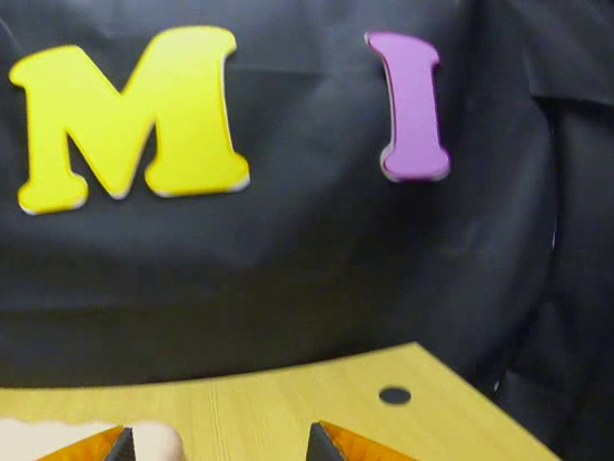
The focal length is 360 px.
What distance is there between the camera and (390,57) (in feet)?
1.766

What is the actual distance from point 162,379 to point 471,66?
906 millimetres

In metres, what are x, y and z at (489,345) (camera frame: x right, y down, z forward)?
(0.455, 0.282, 0.726)

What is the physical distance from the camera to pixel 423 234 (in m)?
0.620

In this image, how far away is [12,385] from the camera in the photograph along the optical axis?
0.393 metres

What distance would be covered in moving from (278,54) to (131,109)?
24.1 centimetres

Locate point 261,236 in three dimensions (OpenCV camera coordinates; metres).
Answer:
(-0.065, 0.010, 0.507)

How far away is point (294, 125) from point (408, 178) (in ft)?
0.713

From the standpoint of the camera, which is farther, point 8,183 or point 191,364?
point 191,364

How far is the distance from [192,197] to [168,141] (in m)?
0.096

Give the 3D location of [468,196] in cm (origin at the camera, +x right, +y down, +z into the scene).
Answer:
(32.1, -8.4, 64.4)

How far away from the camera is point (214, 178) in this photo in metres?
0.474

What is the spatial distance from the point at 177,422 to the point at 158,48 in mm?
618

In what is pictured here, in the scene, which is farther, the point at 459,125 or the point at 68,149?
the point at 459,125

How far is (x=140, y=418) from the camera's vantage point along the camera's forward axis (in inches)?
15.64

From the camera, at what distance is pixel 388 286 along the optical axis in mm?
614

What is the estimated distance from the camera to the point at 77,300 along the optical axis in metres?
0.424

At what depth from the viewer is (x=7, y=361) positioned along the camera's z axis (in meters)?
0.388

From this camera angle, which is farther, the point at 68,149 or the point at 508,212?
the point at 508,212

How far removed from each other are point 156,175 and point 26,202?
0.198 metres

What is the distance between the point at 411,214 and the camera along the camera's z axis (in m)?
0.602
